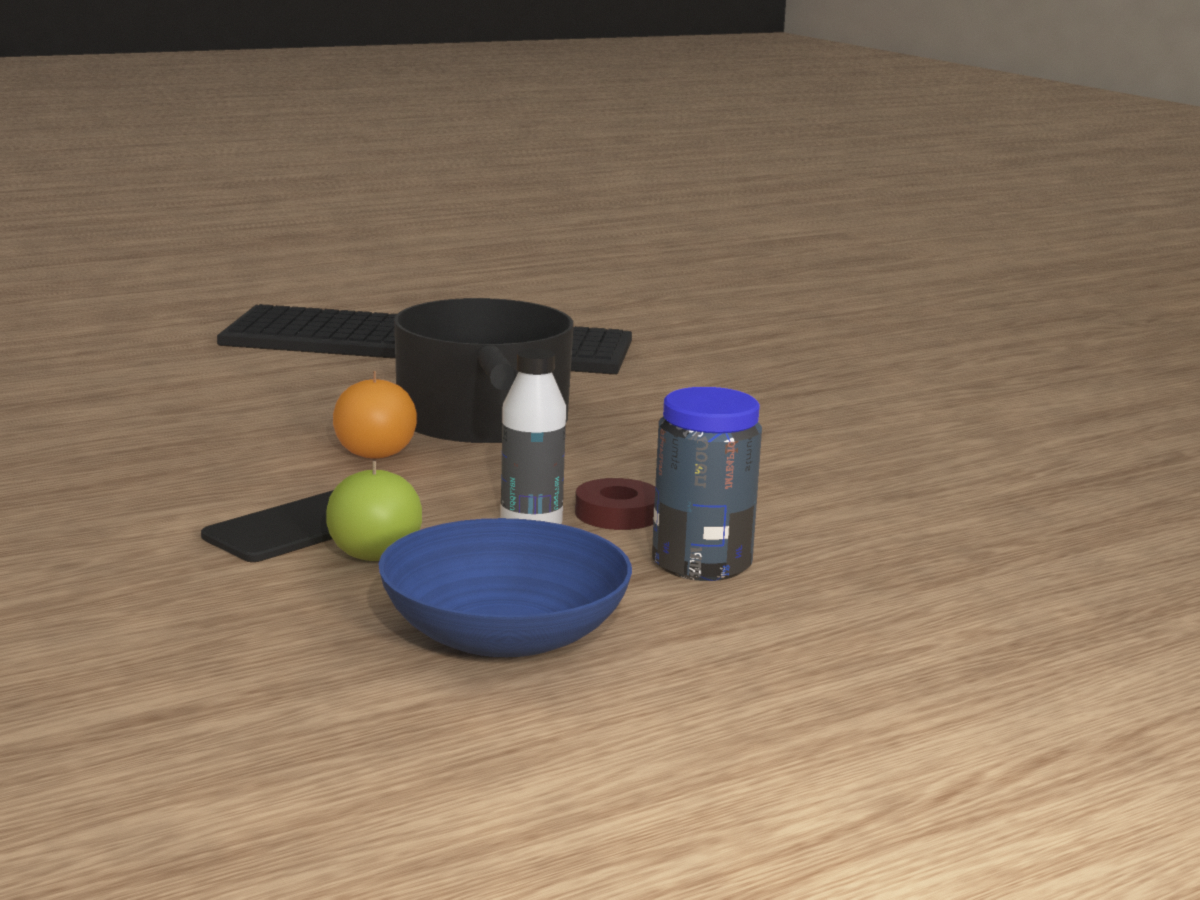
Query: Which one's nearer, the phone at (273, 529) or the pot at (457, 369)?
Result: The phone is closer to the camera.
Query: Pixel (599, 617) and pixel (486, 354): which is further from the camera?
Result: Pixel (486, 354) is the farther one.
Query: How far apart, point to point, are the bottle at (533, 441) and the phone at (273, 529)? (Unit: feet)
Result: I'd say 0.7 ft.
